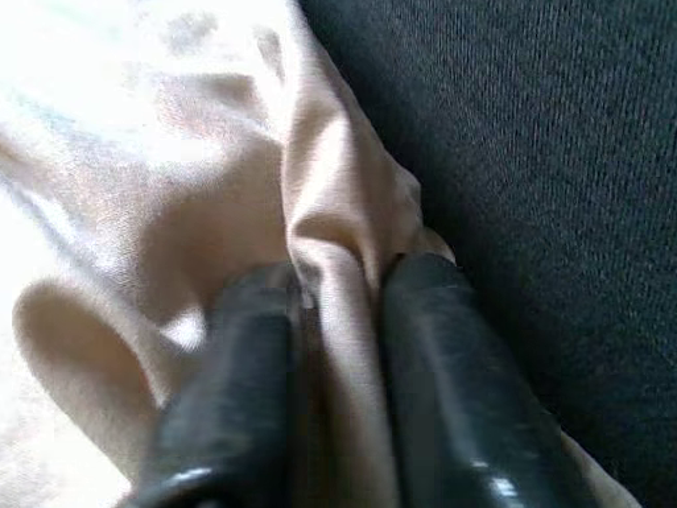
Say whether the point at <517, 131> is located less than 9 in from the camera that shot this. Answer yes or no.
yes
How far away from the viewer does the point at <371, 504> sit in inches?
3
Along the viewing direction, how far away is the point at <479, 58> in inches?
4
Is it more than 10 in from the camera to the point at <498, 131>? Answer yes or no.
no
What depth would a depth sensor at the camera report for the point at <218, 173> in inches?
4
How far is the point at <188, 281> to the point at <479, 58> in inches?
3
